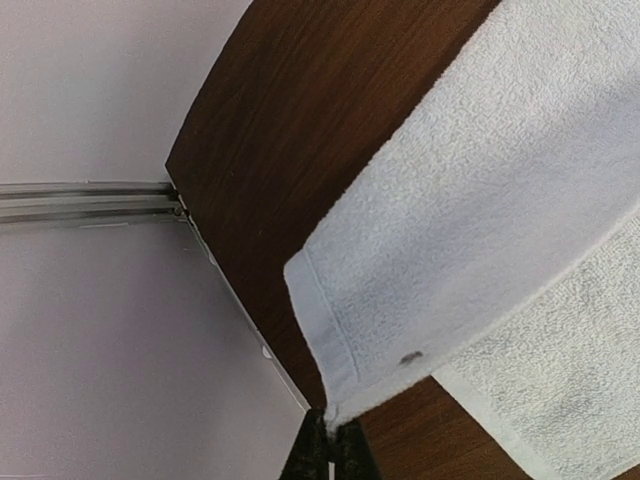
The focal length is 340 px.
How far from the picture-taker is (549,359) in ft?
0.42

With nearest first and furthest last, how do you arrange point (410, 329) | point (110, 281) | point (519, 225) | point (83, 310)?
point (519, 225) → point (410, 329) → point (83, 310) → point (110, 281)

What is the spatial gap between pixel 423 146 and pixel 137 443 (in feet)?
0.84

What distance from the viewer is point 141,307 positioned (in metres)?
0.25

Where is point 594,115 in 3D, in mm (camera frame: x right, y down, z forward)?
(116, -59, 107)

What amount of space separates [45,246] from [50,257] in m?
0.01

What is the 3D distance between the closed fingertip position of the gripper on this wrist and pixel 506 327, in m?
0.10

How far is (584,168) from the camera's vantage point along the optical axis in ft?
0.37

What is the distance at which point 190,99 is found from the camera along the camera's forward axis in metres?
0.27

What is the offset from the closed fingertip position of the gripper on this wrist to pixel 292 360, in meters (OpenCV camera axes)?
(-0.026, 0.023, 0.129)

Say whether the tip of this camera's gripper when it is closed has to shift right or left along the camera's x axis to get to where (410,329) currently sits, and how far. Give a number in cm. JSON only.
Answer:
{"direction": "right", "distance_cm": 4.0}

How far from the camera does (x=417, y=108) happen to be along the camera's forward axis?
153 mm

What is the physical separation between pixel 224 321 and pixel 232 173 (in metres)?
0.14

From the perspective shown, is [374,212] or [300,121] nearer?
[374,212]

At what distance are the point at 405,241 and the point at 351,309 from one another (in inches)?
1.85

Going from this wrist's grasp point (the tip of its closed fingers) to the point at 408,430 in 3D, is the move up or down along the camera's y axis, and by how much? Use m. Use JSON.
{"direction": "down", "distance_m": 0.053}

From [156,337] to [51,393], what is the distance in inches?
3.97

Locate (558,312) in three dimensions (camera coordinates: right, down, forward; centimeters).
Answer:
(10.4, 2.8, 12.6)

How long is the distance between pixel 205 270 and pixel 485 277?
27.2 centimetres

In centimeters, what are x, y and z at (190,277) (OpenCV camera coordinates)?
(-13.5, 2.7, 31.0)

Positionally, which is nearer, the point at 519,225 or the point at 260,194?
the point at 519,225

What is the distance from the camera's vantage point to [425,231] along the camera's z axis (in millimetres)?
158

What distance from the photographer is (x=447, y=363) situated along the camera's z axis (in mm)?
157

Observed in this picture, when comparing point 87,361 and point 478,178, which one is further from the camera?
point 87,361

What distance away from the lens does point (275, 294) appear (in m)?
0.22

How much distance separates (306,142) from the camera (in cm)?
19.7

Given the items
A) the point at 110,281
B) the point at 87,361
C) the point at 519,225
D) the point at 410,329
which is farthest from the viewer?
the point at 110,281
